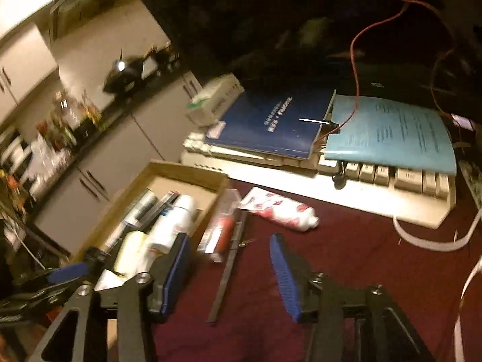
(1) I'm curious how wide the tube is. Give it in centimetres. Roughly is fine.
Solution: 3
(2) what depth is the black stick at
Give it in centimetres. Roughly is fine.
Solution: 20
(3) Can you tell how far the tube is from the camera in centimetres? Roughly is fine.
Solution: 21
